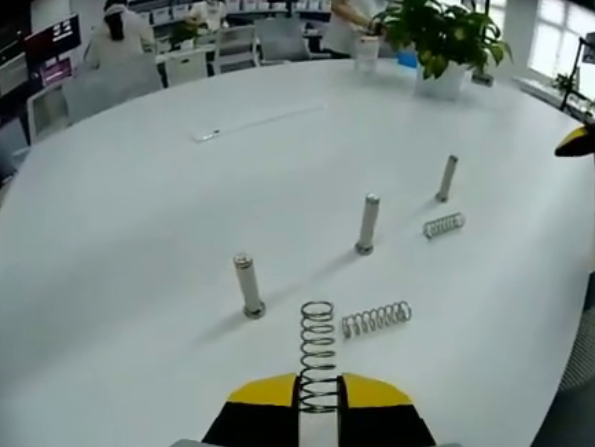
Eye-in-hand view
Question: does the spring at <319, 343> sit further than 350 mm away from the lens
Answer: no

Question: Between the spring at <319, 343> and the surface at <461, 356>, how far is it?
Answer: Somewhere around 10.7 cm.

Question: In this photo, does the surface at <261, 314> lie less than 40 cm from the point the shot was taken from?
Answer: yes

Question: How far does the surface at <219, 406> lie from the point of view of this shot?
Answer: It's 15.7 cm away.

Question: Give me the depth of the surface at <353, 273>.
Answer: Its depth is about 24.2 cm.

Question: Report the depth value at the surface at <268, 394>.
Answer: The camera is 8.6 cm from the surface at <268, 394>.

